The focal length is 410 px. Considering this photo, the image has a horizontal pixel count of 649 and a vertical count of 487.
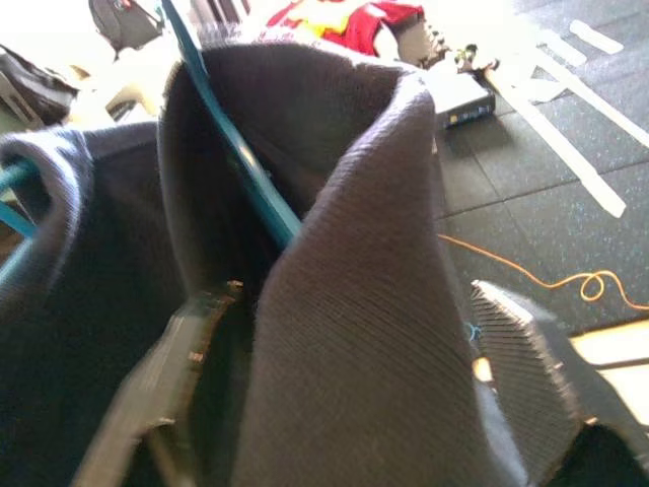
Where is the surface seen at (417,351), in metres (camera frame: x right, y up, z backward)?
(0.016, -0.020, -0.071)

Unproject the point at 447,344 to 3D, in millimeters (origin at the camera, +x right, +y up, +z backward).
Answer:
(22, -19, -73)

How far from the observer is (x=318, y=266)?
0.243 feet

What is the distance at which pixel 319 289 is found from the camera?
0.07 metres

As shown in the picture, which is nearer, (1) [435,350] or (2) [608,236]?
(1) [435,350]

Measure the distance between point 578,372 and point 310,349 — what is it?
0.05 metres

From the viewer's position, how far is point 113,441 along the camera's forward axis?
0.202ft

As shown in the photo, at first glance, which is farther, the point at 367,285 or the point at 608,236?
the point at 608,236

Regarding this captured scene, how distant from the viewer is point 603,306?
857 mm

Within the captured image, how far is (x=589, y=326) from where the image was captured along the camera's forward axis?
846mm

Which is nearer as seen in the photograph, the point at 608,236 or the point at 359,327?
the point at 359,327

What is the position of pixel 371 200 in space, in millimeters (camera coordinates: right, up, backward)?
(8, 7, -73)

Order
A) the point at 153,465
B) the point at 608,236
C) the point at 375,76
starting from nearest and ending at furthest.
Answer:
the point at 153,465
the point at 375,76
the point at 608,236

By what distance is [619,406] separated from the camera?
0.216ft

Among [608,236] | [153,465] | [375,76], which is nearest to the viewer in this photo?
[153,465]

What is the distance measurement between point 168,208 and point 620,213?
1.10 m

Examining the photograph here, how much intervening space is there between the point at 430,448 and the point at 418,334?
19 millimetres

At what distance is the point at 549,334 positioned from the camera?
3.19 inches

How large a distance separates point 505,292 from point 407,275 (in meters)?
0.04

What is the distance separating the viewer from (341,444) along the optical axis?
2.83 inches

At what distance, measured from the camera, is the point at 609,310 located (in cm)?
85.0
